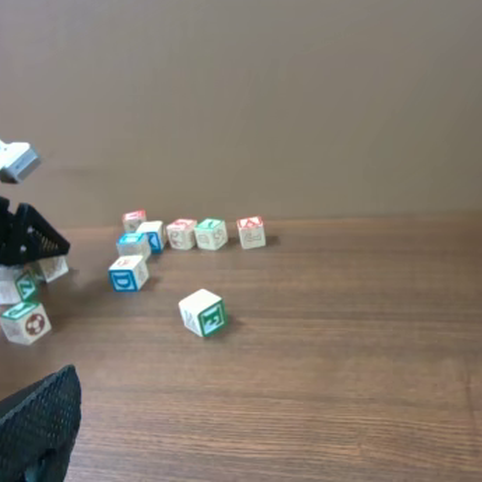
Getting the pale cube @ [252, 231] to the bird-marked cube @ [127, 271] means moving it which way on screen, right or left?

Left

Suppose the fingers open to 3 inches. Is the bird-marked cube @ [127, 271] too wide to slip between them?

No

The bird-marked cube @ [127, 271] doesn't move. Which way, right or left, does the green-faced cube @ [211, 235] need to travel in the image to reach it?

Left

